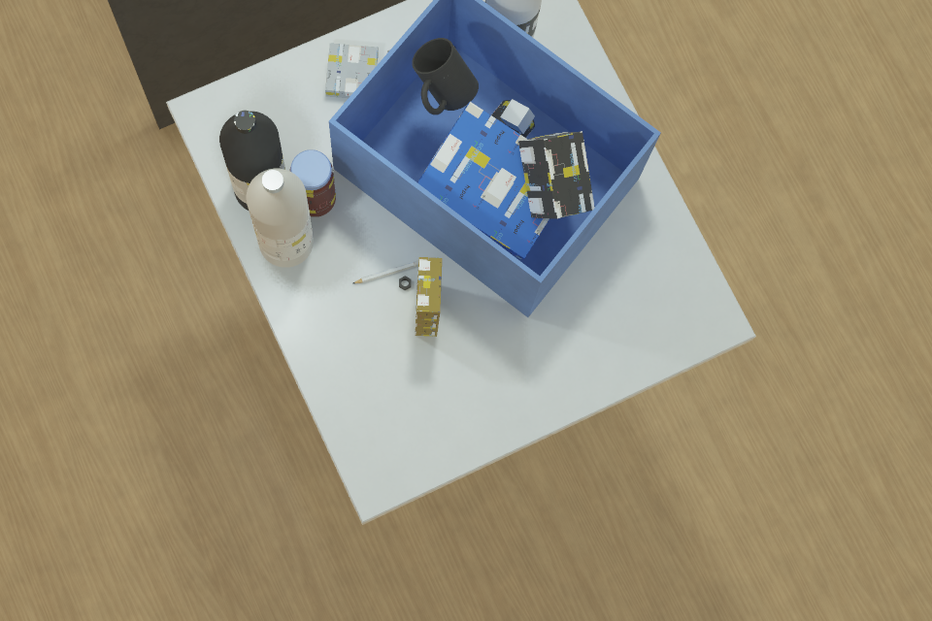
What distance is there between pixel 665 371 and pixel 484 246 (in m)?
0.384

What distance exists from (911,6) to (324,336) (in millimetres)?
1890

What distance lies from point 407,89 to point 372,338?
42.3cm

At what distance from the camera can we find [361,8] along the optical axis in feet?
11.350

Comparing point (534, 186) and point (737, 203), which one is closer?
point (534, 186)

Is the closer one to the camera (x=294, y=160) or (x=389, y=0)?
(x=294, y=160)

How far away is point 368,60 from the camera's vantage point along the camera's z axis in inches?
103.19

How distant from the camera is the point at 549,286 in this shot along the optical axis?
2.525 m

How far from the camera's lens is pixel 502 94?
104.15 inches

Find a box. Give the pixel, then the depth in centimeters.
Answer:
(428, 296), 239.4 centimeters

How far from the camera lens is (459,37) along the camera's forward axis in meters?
2.615

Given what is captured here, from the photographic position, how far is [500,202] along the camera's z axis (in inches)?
96.35

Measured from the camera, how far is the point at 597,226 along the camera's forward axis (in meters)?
2.546

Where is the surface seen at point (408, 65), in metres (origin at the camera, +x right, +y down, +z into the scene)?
(-0.092, -0.390, 2.545)

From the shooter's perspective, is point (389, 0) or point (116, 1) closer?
point (116, 1)

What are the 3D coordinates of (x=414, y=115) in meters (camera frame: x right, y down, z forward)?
(-0.085, -0.320, 2.629)

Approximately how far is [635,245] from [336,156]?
50.4 centimetres

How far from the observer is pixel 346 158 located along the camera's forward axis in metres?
2.499

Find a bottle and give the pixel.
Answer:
[249,149]
